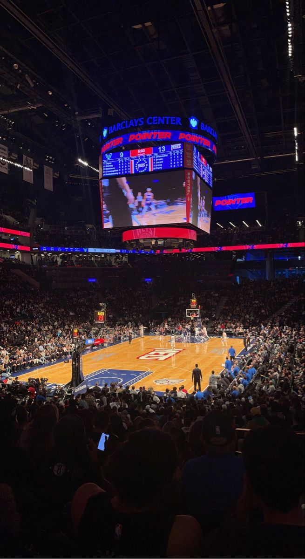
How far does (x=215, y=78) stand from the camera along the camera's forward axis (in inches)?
878

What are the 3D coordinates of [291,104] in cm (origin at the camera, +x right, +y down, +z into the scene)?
(957, -1209, 2570)

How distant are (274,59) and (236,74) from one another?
6.94ft

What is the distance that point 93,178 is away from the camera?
4322 centimetres

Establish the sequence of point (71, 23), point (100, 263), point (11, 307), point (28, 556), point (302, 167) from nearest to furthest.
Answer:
point (28, 556) < point (71, 23) < point (11, 307) < point (302, 167) < point (100, 263)

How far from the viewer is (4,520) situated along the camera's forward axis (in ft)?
7.66

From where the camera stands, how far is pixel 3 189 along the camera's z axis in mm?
42281

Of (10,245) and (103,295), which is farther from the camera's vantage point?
(103,295)

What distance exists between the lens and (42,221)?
157 feet

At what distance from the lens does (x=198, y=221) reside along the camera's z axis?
80.7ft

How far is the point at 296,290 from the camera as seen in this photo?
41812 mm

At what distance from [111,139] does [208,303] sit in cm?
2508

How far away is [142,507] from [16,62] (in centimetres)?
2315

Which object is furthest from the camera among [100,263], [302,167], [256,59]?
[100,263]

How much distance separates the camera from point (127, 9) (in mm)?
16344

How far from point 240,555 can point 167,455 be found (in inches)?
21.2

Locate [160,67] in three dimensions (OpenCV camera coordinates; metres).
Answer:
(0.48, -12.16, 21.42)

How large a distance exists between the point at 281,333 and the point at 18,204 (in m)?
33.0

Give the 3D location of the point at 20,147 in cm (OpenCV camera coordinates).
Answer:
(-1039, -1037, 2928)

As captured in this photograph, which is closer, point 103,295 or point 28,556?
point 28,556

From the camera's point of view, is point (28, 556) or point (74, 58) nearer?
point (28, 556)

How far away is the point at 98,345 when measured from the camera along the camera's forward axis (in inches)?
1256

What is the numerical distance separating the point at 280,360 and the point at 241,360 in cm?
355
